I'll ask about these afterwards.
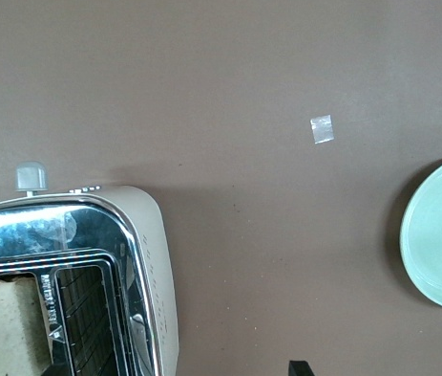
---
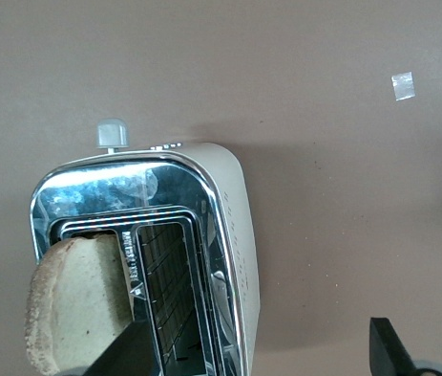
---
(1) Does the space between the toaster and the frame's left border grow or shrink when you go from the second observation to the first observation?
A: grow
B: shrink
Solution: B
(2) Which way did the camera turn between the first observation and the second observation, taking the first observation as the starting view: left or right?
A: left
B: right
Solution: A
